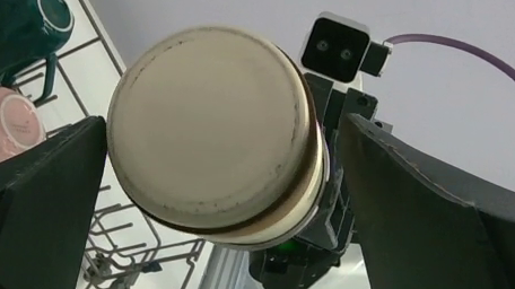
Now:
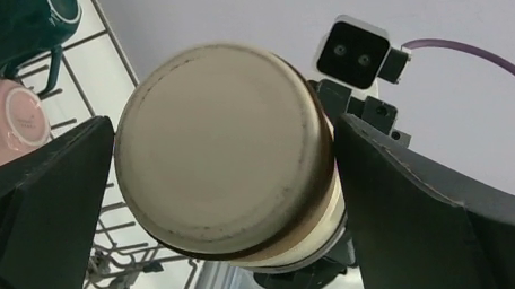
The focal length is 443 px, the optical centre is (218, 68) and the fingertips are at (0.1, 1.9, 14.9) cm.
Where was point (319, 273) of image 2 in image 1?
[312, 265]
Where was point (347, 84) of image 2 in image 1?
[330, 77]
